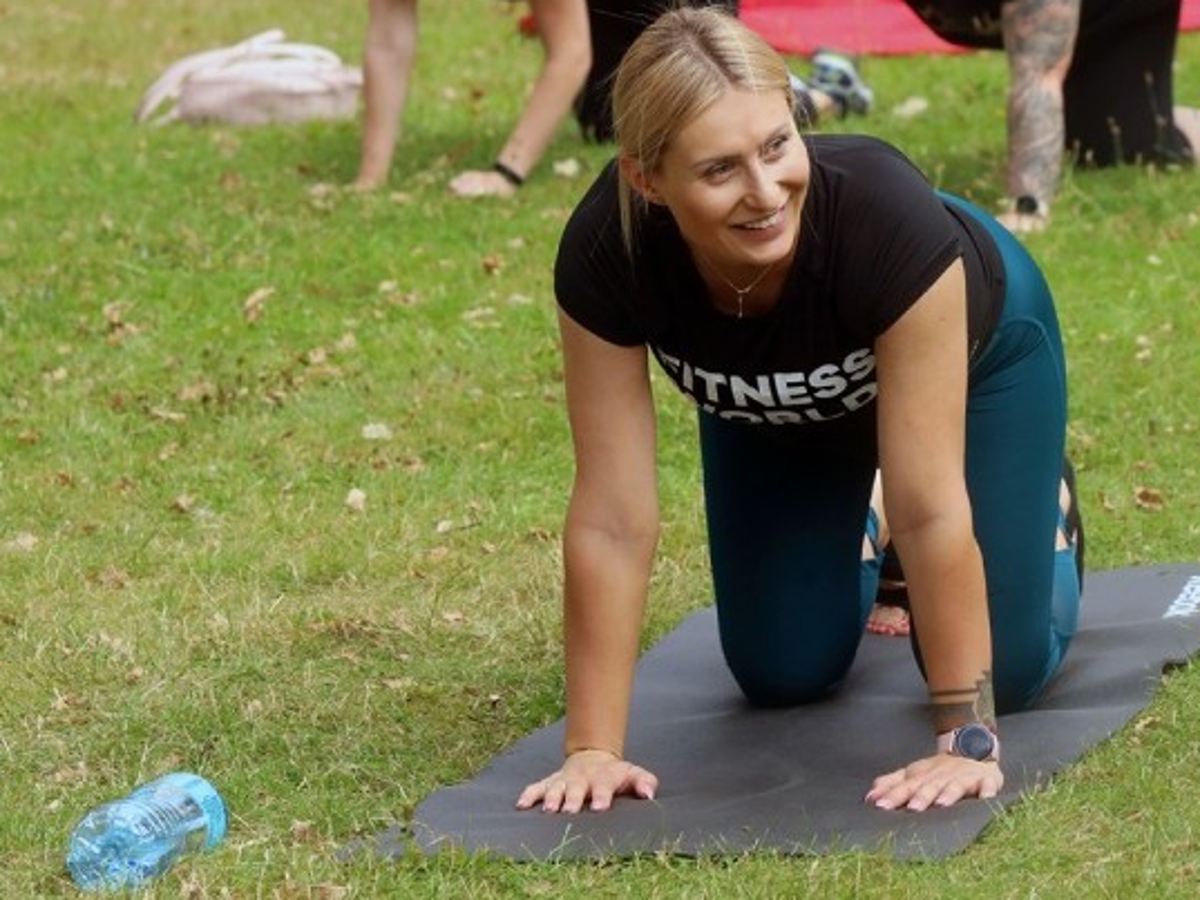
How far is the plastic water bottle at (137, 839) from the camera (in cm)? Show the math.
Opposite edges: (68, 874), (222, 797)
Real size: about 27.3 cm
Apparent size = sqrt((222 - 68)^2 + (874 - 797)^2) = 172 px
Focal length: about 5250 px
Depth = focal length * real size / apparent size = 5250 * 27.3 / 172 = 833.3 cm
